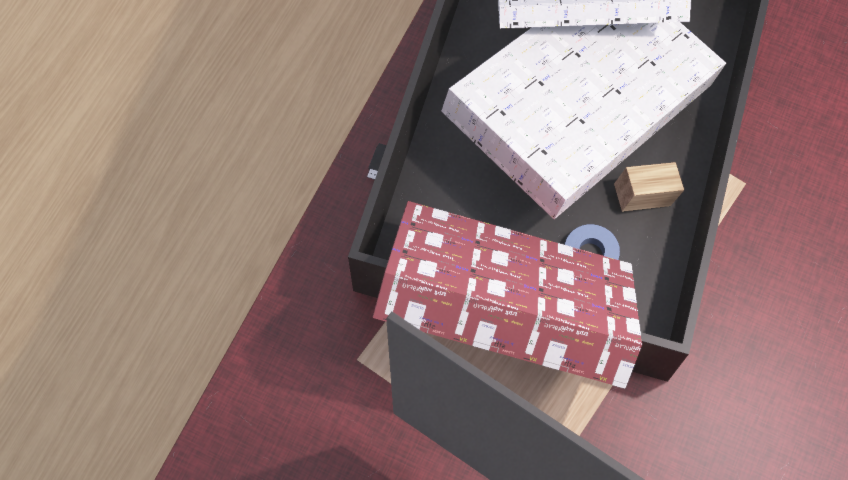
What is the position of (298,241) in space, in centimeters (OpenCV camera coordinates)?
(-15.9, 0.2, 149.9)

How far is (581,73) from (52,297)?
49.90 inches

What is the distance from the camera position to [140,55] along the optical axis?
2477mm

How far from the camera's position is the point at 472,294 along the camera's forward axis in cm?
126.2

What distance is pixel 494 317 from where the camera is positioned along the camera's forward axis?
4.146ft

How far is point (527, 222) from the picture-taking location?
4.945 ft

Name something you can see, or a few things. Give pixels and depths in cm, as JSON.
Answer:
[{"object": "USB stick", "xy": [376, 161], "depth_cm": 153.2}]

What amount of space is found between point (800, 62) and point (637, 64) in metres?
0.274

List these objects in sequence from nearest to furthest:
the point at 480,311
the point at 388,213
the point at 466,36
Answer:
1. the point at 480,311
2. the point at 388,213
3. the point at 466,36

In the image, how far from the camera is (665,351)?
1.338 m

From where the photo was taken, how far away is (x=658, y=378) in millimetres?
1434

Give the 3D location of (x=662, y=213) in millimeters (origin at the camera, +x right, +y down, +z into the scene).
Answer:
(304, -34, 1513)

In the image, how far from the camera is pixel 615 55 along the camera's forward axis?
1.474 meters

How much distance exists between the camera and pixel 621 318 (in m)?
1.302

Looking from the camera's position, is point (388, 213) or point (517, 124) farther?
point (388, 213)

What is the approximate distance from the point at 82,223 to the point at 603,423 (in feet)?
4.275

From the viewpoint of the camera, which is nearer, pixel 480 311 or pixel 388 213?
pixel 480 311

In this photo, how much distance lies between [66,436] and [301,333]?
0.919 meters
